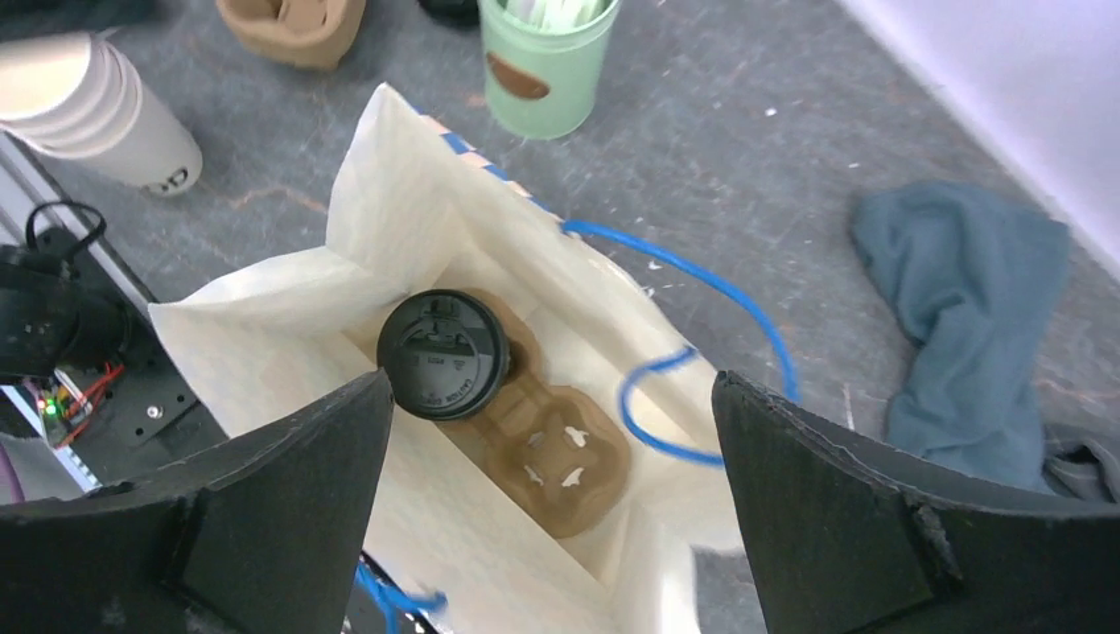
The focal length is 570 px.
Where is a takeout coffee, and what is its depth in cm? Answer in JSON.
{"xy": [441, 353], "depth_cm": 37.9}
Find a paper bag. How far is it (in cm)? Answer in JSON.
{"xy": [398, 172], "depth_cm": 26.6}
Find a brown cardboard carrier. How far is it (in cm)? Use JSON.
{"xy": [561, 464], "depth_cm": 49.4}
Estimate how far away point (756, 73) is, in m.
0.572
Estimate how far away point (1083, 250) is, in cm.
57.3
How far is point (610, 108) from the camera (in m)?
0.552
